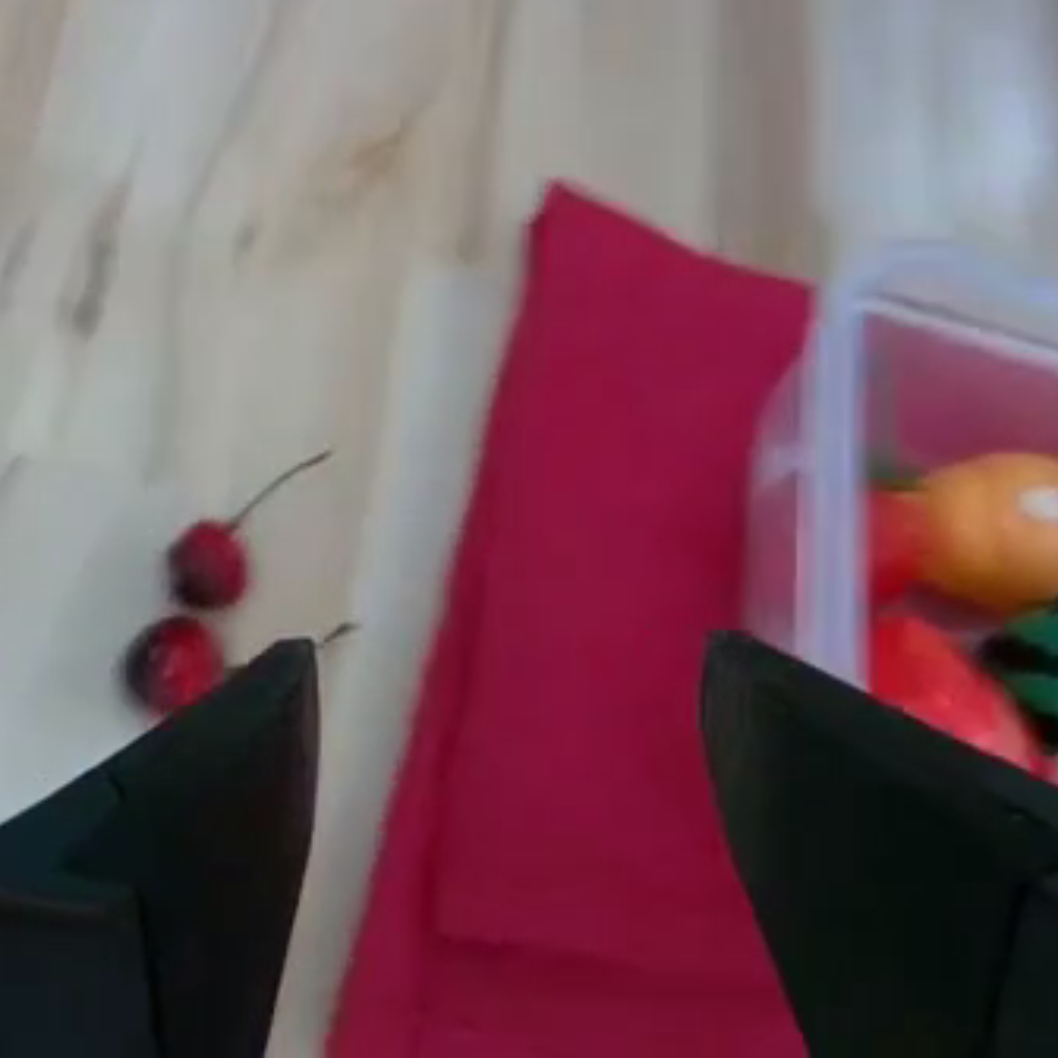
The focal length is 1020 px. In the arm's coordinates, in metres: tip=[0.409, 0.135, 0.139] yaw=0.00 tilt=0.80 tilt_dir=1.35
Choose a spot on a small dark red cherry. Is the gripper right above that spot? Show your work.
Small dark red cherry: at (171, 665)
Where the gripper would land: (322, 831)
Offset right in the picture: about -0.036 m
Offset up in the picture: about 0.032 m
Picture right, in the arm's axes = (cos(yaw), sin(yaw)) = (cos(0.00), sin(0.00)) = (1.000, 0.000)
Picture up, in the arm's axes = (-sin(yaw), cos(yaw)) = (0.000, 1.000)
Move = offset right * picture right + offset up * picture up = -0.036 * (1.000, 0.000) + 0.032 * (0.000, 1.000) = (-0.036, 0.032) m
Goal = tip + move = (0.409, 0.135) + (-0.036, 0.032) = (0.373, 0.167) m
Distance to move = sqrt((-0.036)^2 + 0.032^2) = 0.048 m
Lined up (within 0.02 m)? 0.048 >= 0.02, so no
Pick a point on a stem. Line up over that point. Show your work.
Stem: at (319, 458)
Where the gripper would land: (322, 831)
Offset right in the picture: about -0.005 m
Offset up in the picture: about 0.093 m
Picture right, in the arm's axes = (cos(yaw), sin(yaw)) = (cos(0.00), sin(0.00)) = (1.000, 0.000)
Picture up, in the arm's axes = (-sin(yaw), cos(yaw)) = (0.000, 1.000)
Move = offset right * picture right + offset up * picture up = -0.005 * (1.000, 0.000) + 0.093 * (0.000, 1.000) = (-0.005, 0.093) m
Goal = tip + move = (0.409, 0.135) + (-0.005, 0.093) = (0.404, 0.228) m
Distance to move = sqrt((-0.005)^2 + 0.093^2) = 0.093 m
Already lined up (within 0.02 m)? 0.093 >= 0.02, so no
